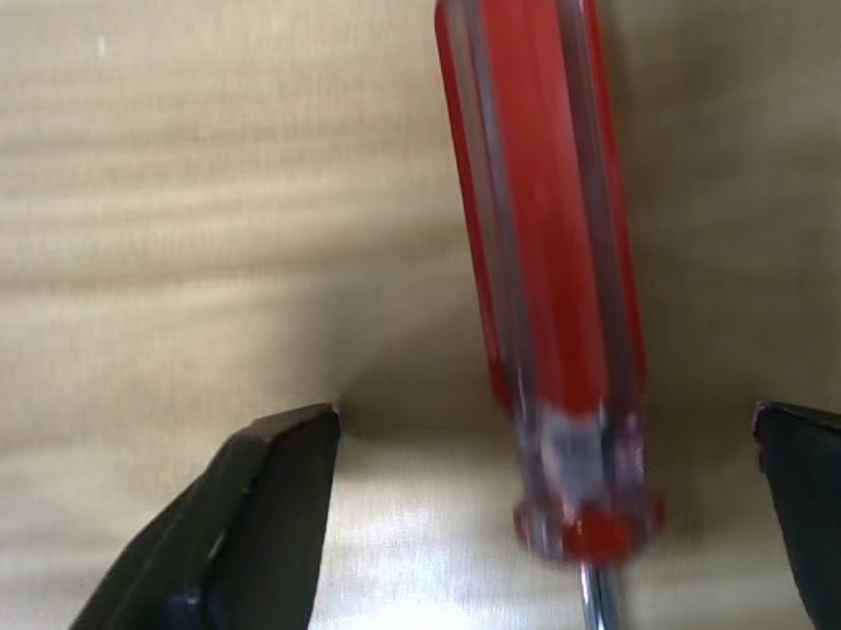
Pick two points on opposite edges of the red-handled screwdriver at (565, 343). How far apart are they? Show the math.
True span ≈ 2.1 cm
Endpoints: (487, 356), (641, 332)
Apparent span = √((641 - 487)² + (356 - 332)²) = 156 px
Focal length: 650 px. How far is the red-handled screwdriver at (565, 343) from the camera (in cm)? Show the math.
Distance = focal length · true span / apparent span = 650 · 2.1 / 156 = 8.8 cm
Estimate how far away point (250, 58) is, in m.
0.102
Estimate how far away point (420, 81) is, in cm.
10.0
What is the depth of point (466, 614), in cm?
10.8
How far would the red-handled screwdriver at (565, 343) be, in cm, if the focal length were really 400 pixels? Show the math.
Distance = focal length · true span / apparent span = 400 · 2.1 / 156 = 5.4 cm
